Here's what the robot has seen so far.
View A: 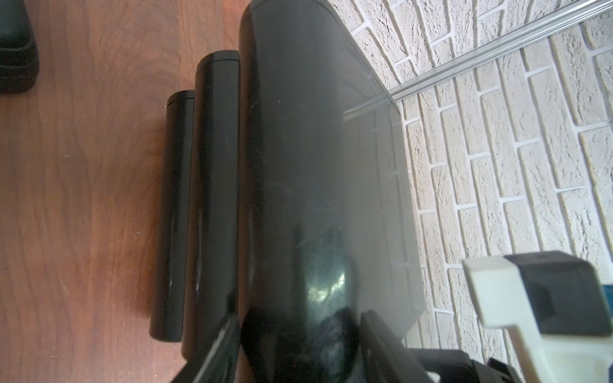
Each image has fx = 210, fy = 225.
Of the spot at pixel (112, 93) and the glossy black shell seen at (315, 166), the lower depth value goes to the glossy black shell seen at (315, 166).
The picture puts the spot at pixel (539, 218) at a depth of 0.48 m.
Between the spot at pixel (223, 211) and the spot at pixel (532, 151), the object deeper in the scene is the spot at pixel (532, 151).
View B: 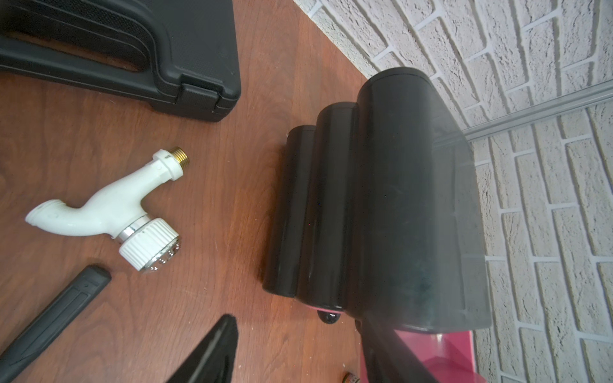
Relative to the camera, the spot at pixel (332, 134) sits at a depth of 0.23 m.
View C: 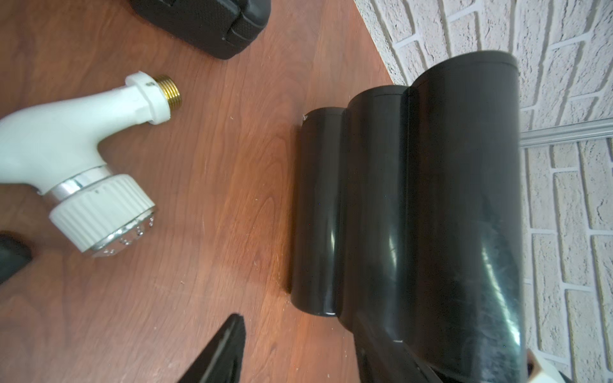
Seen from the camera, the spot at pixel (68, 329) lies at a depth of 0.11 m.
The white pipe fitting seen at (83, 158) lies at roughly 0.10 m from the camera.
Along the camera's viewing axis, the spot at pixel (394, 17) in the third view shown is 0.41 m out.
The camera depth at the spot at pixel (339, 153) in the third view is 0.21 m.
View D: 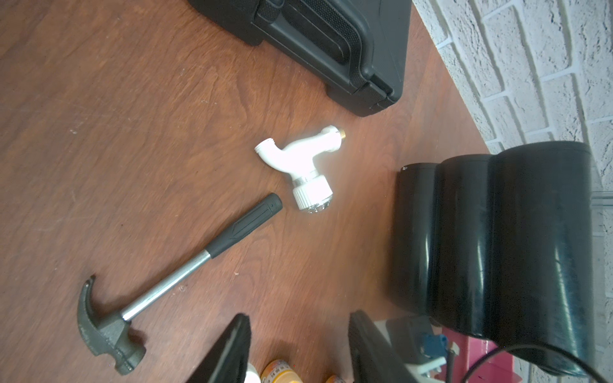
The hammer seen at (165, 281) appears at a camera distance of 0.16 m.
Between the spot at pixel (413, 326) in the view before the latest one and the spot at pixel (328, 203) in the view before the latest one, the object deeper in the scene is the spot at pixel (328, 203) in the view before the latest one.
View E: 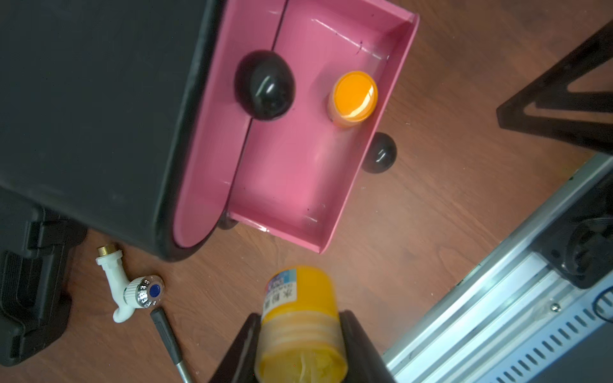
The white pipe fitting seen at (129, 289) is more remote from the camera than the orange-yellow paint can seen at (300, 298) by 0.21 m.
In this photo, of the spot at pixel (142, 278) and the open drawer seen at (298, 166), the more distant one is the spot at pixel (142, 278).
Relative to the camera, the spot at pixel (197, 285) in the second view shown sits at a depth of 0.21 m.
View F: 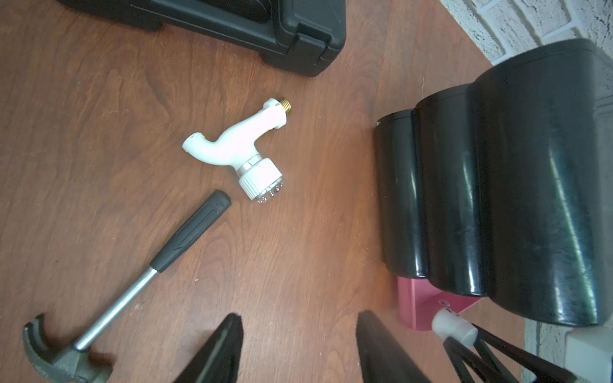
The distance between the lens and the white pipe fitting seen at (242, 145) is 0.20 m.
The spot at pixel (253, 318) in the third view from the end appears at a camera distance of 0.21 m.
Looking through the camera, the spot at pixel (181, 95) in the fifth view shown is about 0.09 m away.
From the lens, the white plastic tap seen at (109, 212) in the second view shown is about 0.16 m away.
